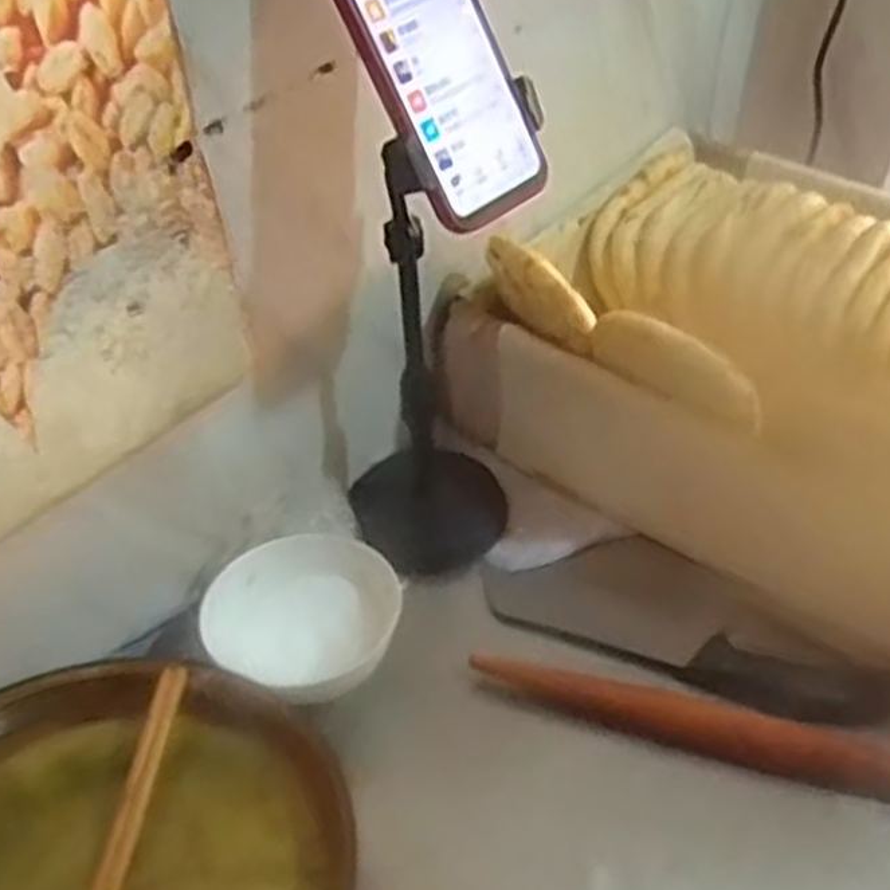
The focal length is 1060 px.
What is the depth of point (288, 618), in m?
0.630
